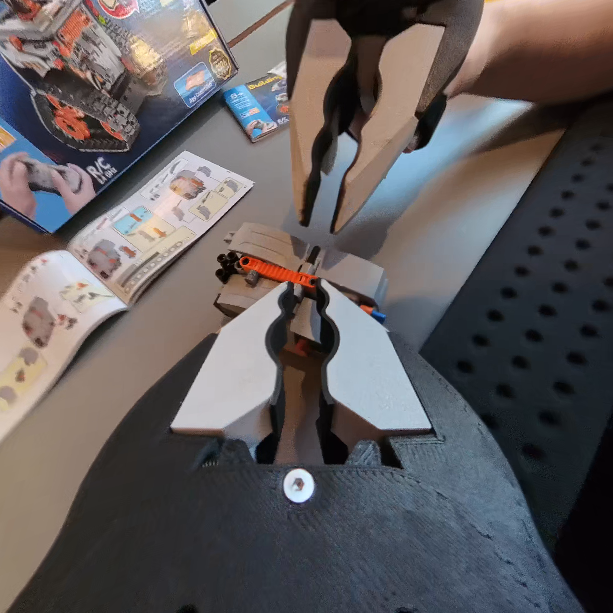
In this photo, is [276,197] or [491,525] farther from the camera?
[276,197]

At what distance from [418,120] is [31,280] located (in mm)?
362

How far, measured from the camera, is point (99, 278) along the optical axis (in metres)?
0.26

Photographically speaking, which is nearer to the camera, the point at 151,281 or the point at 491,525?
the point at 491,525

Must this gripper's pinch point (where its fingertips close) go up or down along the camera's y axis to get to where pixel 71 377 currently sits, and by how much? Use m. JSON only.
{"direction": "down", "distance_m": 0.077}

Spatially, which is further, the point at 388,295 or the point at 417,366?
the point at 388,295

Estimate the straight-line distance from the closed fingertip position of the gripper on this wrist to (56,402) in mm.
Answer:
242

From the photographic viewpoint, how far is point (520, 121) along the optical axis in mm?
271

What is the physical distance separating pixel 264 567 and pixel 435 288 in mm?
211

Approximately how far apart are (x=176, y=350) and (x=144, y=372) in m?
0.03

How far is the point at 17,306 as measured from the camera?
0.26 m

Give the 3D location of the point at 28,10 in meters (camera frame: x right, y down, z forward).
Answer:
(-0.242, -0.258, 0.224)

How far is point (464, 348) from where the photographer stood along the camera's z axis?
0.17 m

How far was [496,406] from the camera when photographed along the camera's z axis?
0.501ft

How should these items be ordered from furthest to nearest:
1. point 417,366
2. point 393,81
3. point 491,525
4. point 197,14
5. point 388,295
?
point 197,14, point 388,295, point 393,81, point 417,366, point 491,525

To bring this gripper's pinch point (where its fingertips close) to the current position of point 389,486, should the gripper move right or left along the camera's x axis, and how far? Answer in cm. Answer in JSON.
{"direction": "right", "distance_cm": 1.7}

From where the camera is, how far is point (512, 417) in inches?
5.87

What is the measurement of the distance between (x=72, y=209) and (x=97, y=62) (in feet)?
0.49

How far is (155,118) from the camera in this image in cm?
30.4

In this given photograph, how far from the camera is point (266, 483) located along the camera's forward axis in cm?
5.0

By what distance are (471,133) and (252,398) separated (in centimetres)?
34.9

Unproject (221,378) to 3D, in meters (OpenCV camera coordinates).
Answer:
(-0.026, 0.022, 0.078)

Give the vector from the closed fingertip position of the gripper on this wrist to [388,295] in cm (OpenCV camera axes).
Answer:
(6.8, 0.5, 6.1)

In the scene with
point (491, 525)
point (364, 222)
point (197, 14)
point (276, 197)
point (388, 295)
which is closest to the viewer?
point (491, 525)

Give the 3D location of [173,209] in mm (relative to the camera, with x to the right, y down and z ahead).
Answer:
(-150, -110, 291)

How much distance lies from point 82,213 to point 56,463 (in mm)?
274

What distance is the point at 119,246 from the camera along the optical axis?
0.27 metres
